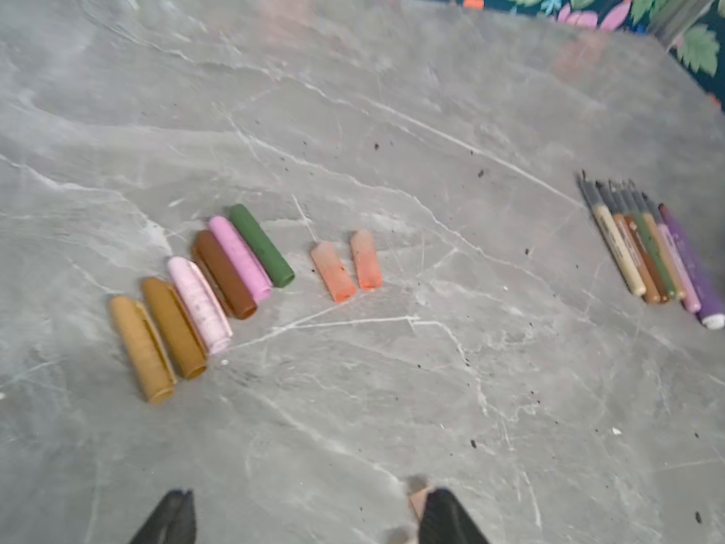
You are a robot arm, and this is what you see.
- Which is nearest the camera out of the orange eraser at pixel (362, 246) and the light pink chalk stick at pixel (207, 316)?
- The light pink chalk stick.
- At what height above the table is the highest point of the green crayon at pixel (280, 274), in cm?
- 1.6cm.
